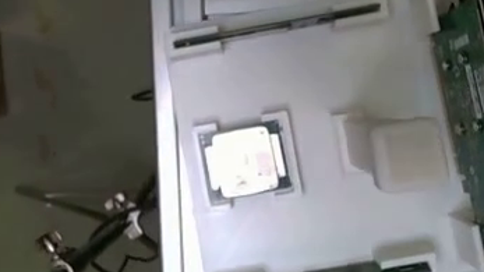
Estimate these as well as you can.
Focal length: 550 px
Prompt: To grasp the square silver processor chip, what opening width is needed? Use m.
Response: Approx. 0.051 meters.

